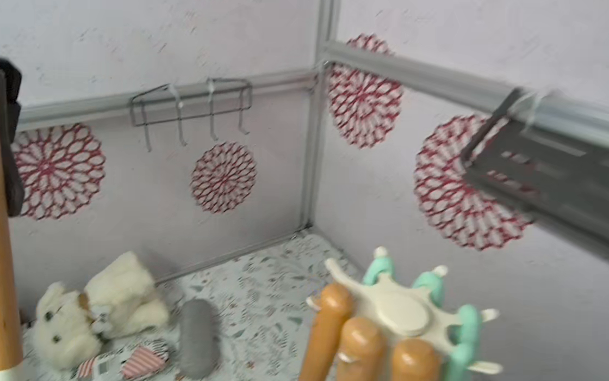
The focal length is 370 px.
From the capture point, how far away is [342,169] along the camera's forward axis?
91.5 cm

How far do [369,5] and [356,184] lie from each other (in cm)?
33.9

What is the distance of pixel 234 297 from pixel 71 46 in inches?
21.18

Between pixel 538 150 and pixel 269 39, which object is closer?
pixel 538 150

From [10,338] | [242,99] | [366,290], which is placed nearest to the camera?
[10,338]

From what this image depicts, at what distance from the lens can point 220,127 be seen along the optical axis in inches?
31.42

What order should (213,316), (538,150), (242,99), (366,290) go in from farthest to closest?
(242,99)
(213,316)
(538,150)
(366,290)

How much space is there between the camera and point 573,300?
1.895ft

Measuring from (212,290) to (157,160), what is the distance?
0.290 metres

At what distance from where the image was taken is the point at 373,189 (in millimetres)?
845

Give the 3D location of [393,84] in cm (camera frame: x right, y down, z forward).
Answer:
(15.9, -18.3, 74.9)

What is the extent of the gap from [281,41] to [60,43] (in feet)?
1.410

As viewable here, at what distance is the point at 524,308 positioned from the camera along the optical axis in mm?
632

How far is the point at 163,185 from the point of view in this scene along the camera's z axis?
77.1cm

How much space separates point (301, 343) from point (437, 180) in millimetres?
373

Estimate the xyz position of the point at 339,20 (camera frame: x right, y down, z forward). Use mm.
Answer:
(64, -330, 828)

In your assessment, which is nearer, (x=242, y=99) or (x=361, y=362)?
(x=361, y=362)

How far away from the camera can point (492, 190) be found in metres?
0.523

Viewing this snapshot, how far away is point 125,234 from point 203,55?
15.53 inches

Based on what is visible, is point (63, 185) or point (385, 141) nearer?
point (63, 185)

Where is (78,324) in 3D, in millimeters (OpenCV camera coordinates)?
(-393, 216, 559)

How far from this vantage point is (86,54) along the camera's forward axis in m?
0.590

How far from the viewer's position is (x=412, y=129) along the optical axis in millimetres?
735
